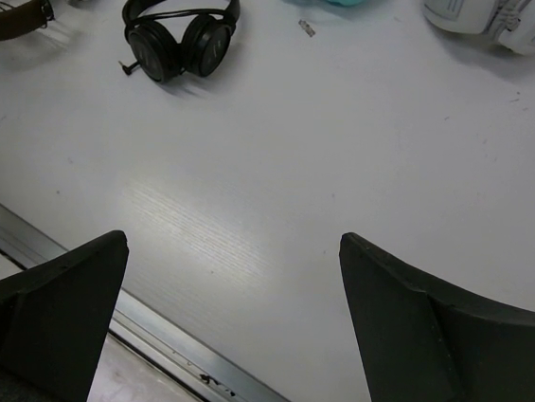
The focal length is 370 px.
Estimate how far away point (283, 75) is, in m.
0.455
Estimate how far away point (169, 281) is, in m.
0.379
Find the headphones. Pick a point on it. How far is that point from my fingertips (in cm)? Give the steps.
Where the fingertips would meet: pixel (231, 240), depth ≈ 14.9 cm
Headphones: pixel (165, 58), depth ≈ 41.8 cm
Ahead = object depth - fingertip depth = 41.8 - 14.9 = 26.9 cm
Right of the fingertips ≈ -8.5 cm
Down from the fingertips ≈ -17.1 cm
Distance = √(ahead² + right² + down²) = √(26.9² + (-8.5)² + (-17.1)²) = 33.0 cm
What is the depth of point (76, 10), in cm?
52.0
